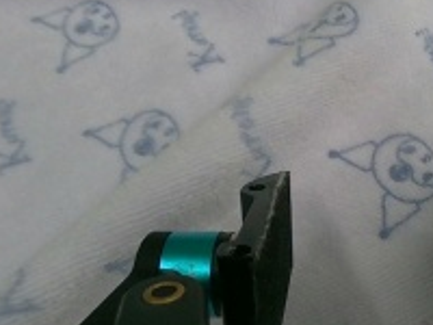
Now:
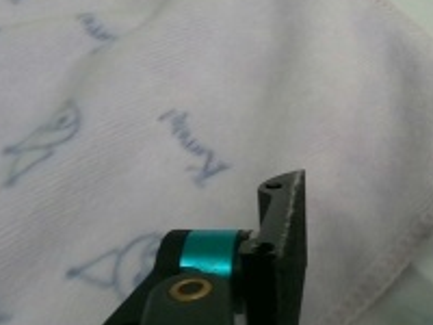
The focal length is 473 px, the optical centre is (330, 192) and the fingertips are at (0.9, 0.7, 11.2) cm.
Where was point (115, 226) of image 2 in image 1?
[371, 122]
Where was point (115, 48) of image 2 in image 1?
out of view
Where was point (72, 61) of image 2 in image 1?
out of view
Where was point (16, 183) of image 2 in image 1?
[304, 63]
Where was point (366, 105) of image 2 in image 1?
out of view
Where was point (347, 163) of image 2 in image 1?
out of view
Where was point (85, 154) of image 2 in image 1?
[360, 51]
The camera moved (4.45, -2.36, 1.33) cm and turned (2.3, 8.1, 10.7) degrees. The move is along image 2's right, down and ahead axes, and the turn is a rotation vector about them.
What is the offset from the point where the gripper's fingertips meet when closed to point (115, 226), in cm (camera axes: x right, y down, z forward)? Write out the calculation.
In image 1: (371, 122)
Lens distortion: small
With the camera's turn undone = (371, 122) rotated by (-2.3, -8.1, -10.7) degrees = (292, 141)
Parallax in x = 292 - 115 = 177 px
Pixels from centre = 292 - 330 = -38 px
Depth = (focal length * move right - pixels from centre * move ahead) / parallax = (473 * 4.45 - (-38) * 1.33) / 177 = (2104.85 - (-50.54)) / 177 = 2155.39 / 177 = 12.2 cm
Right of the camera = (x - centre x) * depth / focal length = (115 - 330) * 12.2 / 473 = -5.5 cm
Down from the camera = (y - centre y) * depth / focal length = (226 - 192) * 12.2 / 473 = 0.9 cm
From the fingertips = (right, down, depth) - fingertips = (-5.5, 0.9, 12.2) - (0.9, 0.7, 11.2) = (-6.4, 0.2, 1.0) cm
Between the fingers? no
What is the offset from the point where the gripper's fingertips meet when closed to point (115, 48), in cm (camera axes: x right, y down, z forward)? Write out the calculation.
In image 1: out of view, so can't triangulate
Estimated depth: about 14.5 cm
Right of the camera = (x - centre x) * depth / focal length = (115 - 330) * 14.5 / 473 = -6.6 cm
Down from the camera = (y - centre y) * depth / focal length = (48 - 192) * 14.5 / 473 = -4.4 cm
From the fingertips = (right, down, depth) - fingertips = (-6.6, -4.4, 14.5) - (0.9, 0.7, 11.2) = (-7.5, -5.1, 3.3) cm
Between the fingers? no
